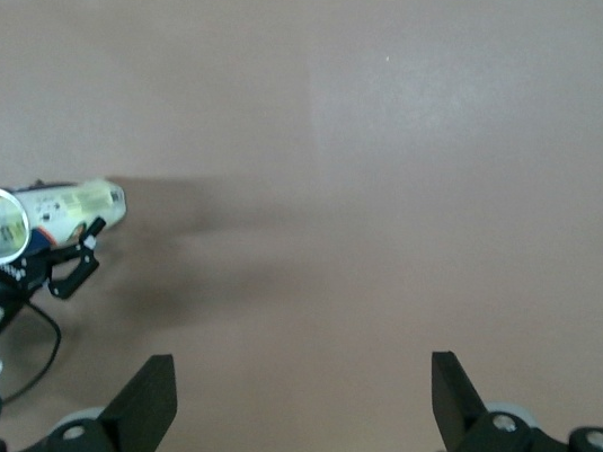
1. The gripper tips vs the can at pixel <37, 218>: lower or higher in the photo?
lower
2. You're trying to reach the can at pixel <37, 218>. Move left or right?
left
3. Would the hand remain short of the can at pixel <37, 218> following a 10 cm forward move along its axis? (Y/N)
Y
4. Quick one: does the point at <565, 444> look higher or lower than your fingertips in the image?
lower
